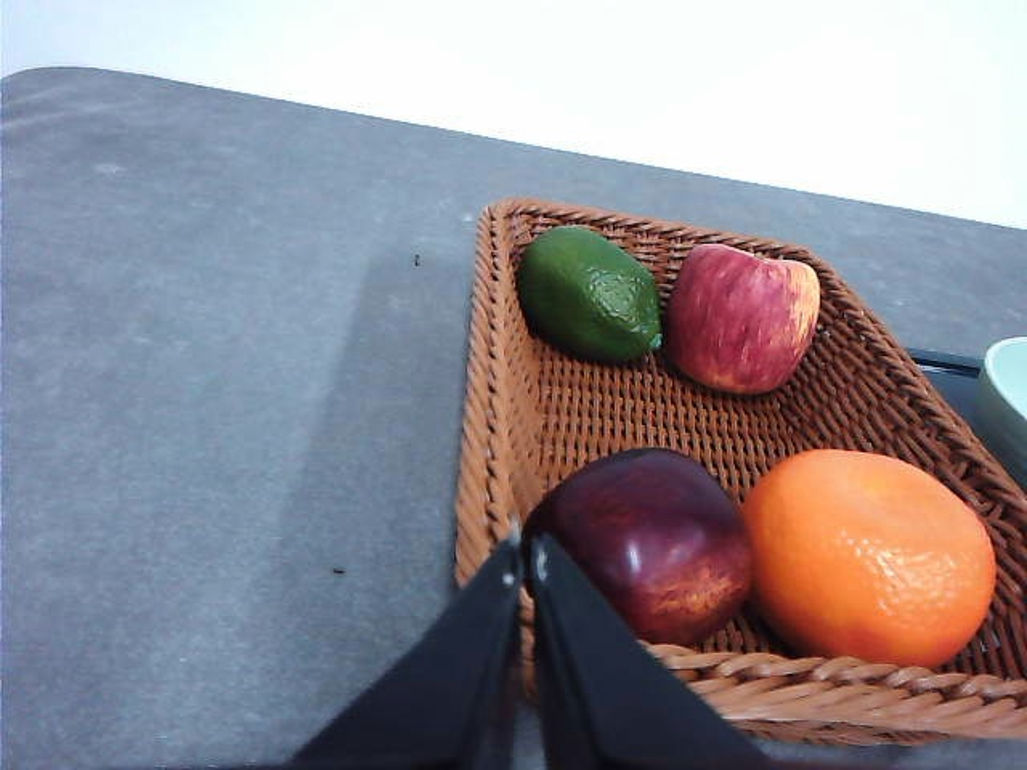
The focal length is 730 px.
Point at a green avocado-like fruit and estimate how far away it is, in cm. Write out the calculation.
Pixel: (589, 300)
Opposite edges: (523, 256), (660, 343)
Size in the image = sqrt((660 - 523)**2 + (343 - 256)**2) = 162 px
Physical size ~ 8.1 cm
Distance = focal length * physical size / size in the image = 730 * 8.1 / 162 = 36.5 cm
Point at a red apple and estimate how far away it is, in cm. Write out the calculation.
Pixel: (740, 324)
Opposite edges: (667, 305), (811, 337)
Size in the image = sqrt((811 - 667)**2 + (337 - 305)**2) = 148 px
Physical size ~ 6.9 cm
Distance = focal length * physical size / size in the image = 730 * 6.9 / 148 = 34.0 cm
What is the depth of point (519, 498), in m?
0.244
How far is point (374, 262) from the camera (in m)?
0.448
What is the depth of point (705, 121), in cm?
69.6
